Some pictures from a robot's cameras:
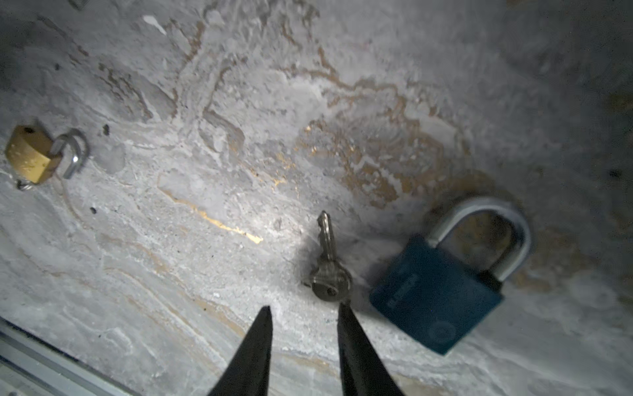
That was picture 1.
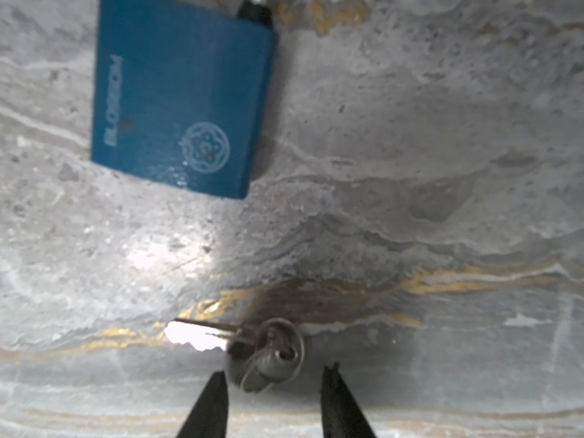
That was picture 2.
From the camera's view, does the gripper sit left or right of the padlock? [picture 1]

left

